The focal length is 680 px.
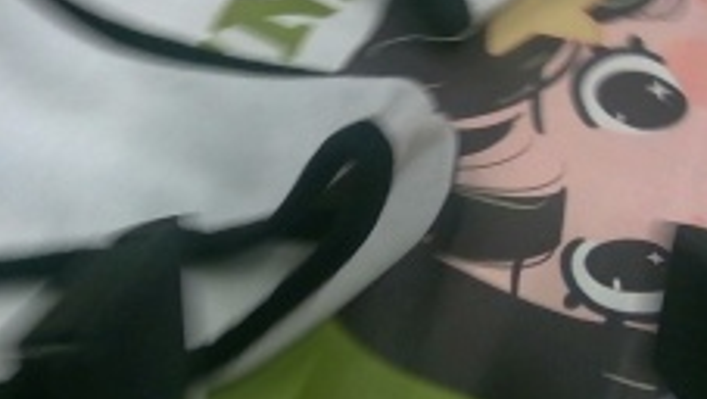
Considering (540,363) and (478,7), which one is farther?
(478,7)

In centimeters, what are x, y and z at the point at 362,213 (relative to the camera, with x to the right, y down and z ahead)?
(0.2, 0.3, 12.9)

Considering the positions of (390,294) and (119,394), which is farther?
(390,294)

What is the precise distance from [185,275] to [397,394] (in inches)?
1.99

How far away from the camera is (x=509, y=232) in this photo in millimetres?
141

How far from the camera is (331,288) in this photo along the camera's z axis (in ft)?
0.429

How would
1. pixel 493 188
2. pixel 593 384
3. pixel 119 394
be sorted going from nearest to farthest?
1. pixel 119 394
2. pixel 593 384
3. pixel 493 188

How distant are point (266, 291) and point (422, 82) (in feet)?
0.203

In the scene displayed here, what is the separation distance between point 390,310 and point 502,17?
81 millimetres

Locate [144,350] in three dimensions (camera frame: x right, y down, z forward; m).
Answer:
(-0.025, 0.018, 0.082)

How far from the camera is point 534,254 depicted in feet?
0.453

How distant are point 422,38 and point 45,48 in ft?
0.308

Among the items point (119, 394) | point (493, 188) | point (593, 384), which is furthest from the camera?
point (493, 188)

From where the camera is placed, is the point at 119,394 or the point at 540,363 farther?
the point at 540,363

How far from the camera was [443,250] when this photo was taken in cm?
13.9

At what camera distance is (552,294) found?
134 millimetres

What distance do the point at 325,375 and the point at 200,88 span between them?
2.85 inches

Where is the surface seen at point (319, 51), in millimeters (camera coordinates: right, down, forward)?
(-8, -36, 166)

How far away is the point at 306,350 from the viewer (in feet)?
0.430

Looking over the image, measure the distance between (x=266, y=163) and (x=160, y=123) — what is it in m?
0.032

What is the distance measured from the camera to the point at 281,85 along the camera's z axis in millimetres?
151

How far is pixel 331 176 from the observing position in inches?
5.10

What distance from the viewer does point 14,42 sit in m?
0.170
